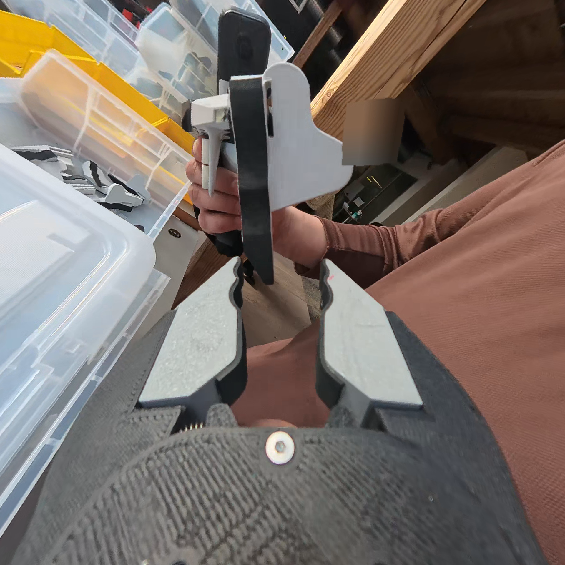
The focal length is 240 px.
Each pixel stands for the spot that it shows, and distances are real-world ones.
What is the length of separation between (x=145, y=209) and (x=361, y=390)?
70.7 cm

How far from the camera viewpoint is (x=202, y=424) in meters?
0.07

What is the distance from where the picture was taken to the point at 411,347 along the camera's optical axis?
7.7cm

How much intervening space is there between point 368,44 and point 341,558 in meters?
1.02

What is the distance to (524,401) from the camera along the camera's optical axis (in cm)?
14.8

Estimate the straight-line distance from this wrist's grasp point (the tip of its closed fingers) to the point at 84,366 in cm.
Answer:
18.2

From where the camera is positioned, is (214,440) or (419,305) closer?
(214,440)

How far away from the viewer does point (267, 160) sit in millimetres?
111

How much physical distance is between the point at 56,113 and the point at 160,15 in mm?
450

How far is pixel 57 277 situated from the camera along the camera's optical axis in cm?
20.5

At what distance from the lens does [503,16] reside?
7.637 feet

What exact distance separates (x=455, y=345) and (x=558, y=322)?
0.06 meters

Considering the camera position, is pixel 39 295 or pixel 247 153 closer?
pixel 247 153

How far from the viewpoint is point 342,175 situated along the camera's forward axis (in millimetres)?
118

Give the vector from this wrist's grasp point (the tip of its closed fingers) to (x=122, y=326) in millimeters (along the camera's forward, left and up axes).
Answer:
(74, 152, -57)

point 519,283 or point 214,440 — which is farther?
point 519,283

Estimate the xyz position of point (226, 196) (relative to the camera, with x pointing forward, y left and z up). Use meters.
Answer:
(0.213, 0.051, 0.077)

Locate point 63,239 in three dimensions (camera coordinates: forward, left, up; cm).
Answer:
(22.2, 20.5, 4.1)

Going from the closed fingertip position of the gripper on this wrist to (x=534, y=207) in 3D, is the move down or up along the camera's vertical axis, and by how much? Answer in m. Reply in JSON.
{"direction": "up", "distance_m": 0.052}

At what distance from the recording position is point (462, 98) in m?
3.86

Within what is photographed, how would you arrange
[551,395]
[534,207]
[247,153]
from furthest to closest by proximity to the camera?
1. [534,207]
2. [551,395]
3. [247,153]

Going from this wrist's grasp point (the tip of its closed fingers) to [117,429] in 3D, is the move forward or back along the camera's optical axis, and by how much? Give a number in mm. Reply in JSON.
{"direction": "back", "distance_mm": 96}

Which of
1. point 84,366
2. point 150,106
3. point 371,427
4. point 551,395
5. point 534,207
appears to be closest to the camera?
point 371,427

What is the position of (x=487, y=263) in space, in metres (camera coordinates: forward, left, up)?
(0.224, -0.193, 0.018)

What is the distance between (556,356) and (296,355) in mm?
214

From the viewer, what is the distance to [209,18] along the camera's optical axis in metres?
0.70

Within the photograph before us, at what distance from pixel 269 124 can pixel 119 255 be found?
21.0 centimetres
